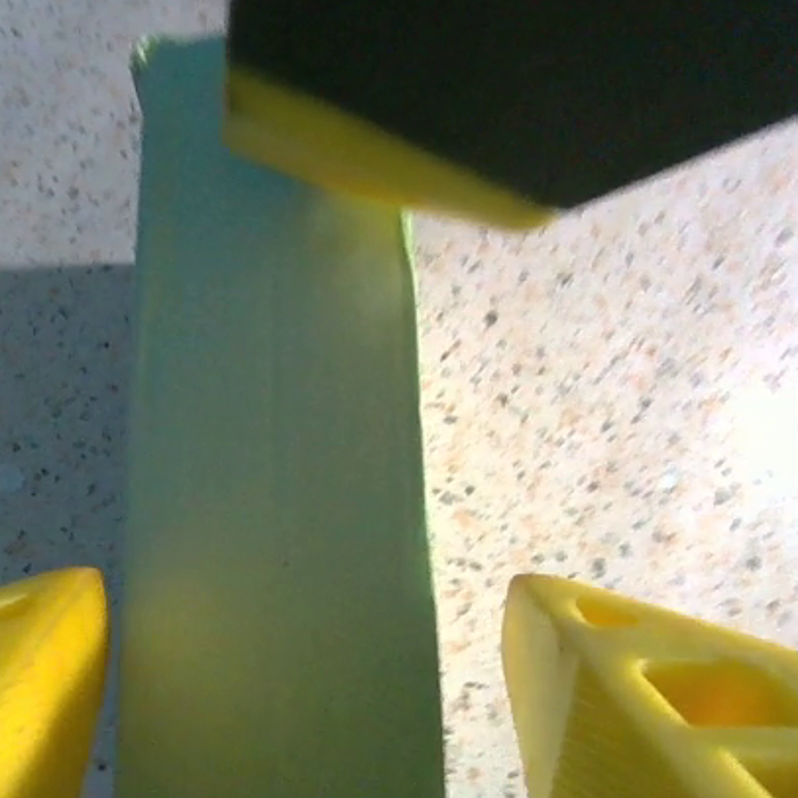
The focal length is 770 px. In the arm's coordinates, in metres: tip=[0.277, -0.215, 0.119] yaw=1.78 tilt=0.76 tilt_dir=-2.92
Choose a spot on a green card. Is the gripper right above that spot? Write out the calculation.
Green card: at (278, 665)
Going straight down, the gripper lands at: (303, 616)
Offset right in the image: about -0.003 m
Offset up in the image: about -0.004 m
Image right, in the arm's axes = (cos(yaw), sin(yaw)) = (cos(1.78), sin(1.78)) = (-0.208, 0.978)
Image up, in the arm's axes = (-sin(yaw), cos(yaw)) = (-0.978, -0.208)
Move = offset right * image right + offset up * image up = -0.003 * (-0.208, 0.978) + (-0.004) * (-0.978, -0.208) = (0.005, -0.002) m
Goal = tip + move = (0.277, -0.215) + (0.005, -0.002) = (0.282, -0.217) m
Distance to move = sqrt(0.005^2 + (-0.002)^2) = 0.005 m
Lined up (within 0.02 m)? 0.005 < 0.02, so yes
